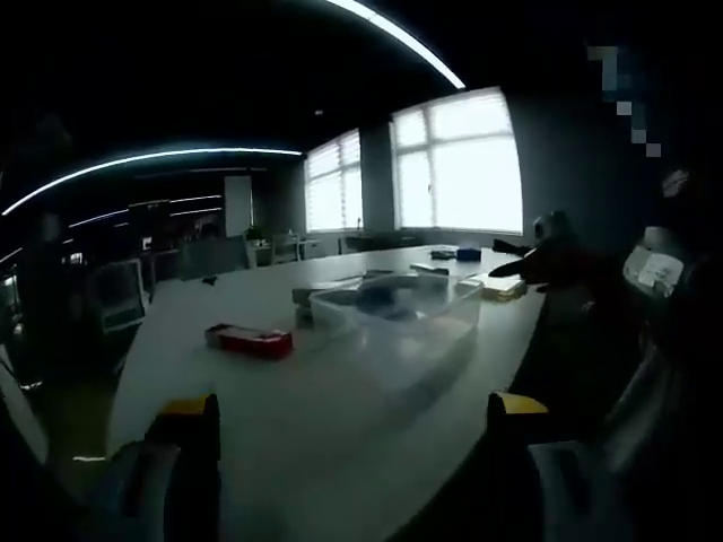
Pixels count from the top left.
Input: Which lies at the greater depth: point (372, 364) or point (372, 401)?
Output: Point (372, 364) is farther.
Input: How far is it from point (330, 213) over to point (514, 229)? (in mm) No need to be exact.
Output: The distance is about 3251 millimeters.
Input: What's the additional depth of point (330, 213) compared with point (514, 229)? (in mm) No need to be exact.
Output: Something like 2321 millimeters.
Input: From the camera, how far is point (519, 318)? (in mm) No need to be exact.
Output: 372 millimeters from the camera.
